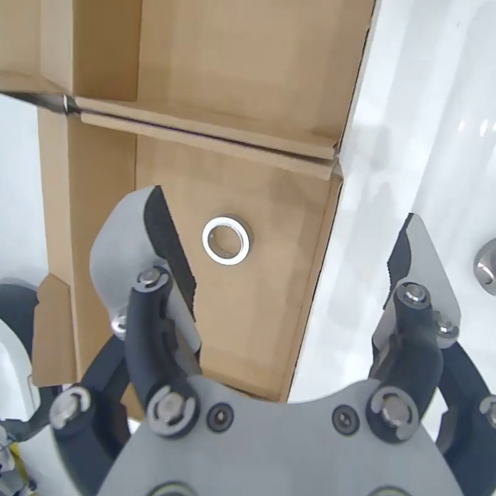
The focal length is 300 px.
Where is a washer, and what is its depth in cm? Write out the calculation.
Pixel: (233, 222)
Opposite edges: (226, 215), (226, 265)
Size in pixels = 265 - 215 = 50 px
Actual size ≈ 5.1 cm
Depth = focal length · actual size / size in pixels = 300 · 5.1 / 50 = 30.6 cm
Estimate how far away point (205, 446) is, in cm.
5.4
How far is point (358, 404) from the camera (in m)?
0.061
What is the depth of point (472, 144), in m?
0.227
